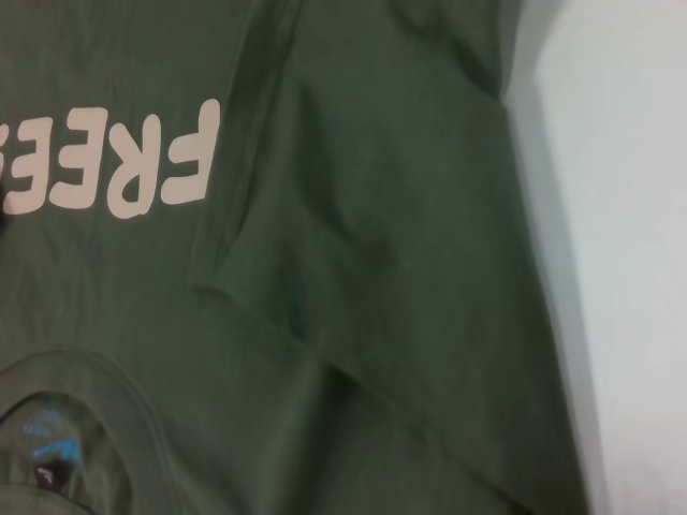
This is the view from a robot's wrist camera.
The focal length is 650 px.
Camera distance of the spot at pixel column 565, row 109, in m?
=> About 0.220 m.
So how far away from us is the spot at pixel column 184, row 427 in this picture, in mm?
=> It's 277 mm away.
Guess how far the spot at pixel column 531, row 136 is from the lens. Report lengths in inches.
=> About 8.8 in from the camera.
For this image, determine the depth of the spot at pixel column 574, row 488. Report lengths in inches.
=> Close to 7.9 in.
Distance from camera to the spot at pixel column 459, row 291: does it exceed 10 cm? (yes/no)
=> Yes.
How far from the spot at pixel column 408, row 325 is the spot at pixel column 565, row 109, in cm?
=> Close to 9.0 cm.
